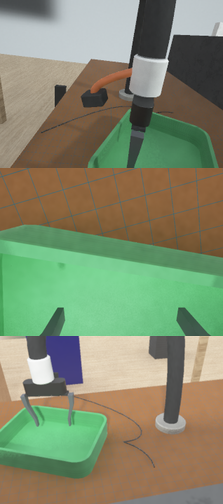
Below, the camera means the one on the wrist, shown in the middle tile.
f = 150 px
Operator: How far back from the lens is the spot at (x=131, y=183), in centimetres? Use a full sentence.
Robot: Seen from the camera, the spot at (x=131, y=183) lies at a depth of 11.8 centimetres.
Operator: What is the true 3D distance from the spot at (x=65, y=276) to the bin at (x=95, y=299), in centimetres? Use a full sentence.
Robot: Measured in 3D, the distance from the spot at (x=65, y=276) to the bin at (x=95, y=299) is 3.6 centimetres.
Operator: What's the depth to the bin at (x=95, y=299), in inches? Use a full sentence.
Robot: From where the picture was taken, the bin at (x=95, y=299) is about 5.6 inches away.
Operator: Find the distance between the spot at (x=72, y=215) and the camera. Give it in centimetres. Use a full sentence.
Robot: In this image, the depth of the spot at (x=72, y=215) is roughly 12.2 centimetres.
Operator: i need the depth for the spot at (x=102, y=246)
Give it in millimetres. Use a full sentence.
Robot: The camera sees the spot at (x=102, y=246) at a depth of 96 millimetres.
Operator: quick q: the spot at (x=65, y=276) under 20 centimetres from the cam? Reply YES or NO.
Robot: YES
